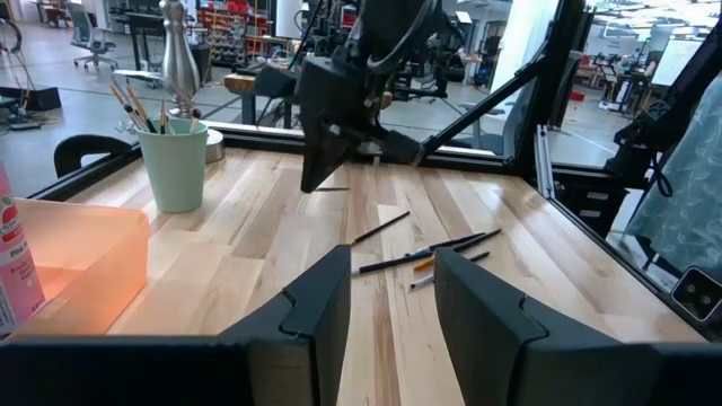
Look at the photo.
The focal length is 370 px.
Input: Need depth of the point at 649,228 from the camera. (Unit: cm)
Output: 248.9 centimetres
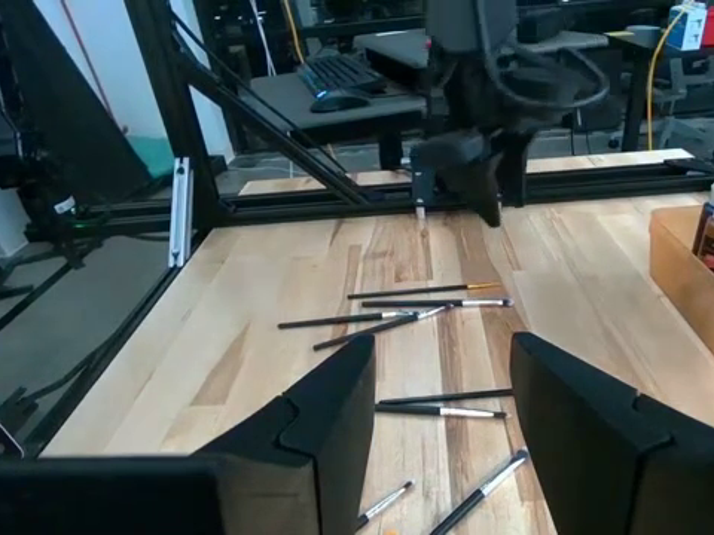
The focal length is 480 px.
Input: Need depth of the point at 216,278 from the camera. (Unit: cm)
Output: 60.2 centimetres
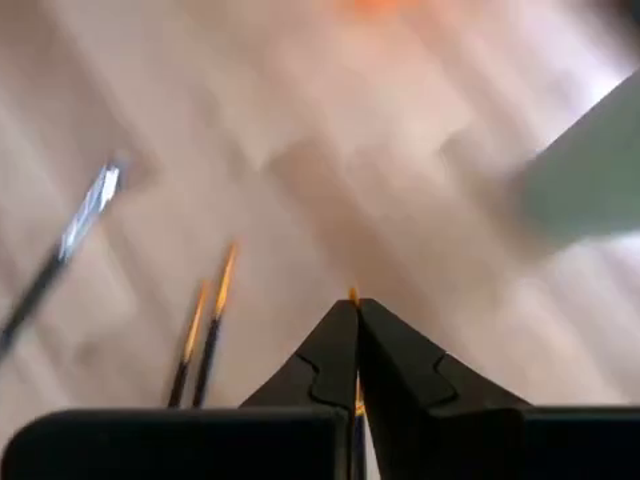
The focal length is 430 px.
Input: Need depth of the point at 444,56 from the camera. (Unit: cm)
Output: 26.8 centimetres
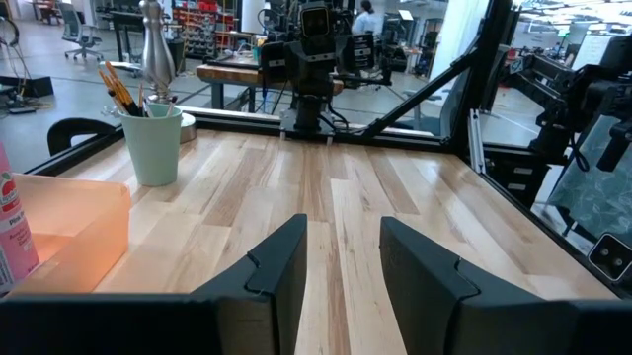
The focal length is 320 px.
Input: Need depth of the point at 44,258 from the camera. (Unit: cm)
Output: 32.6 centimetres
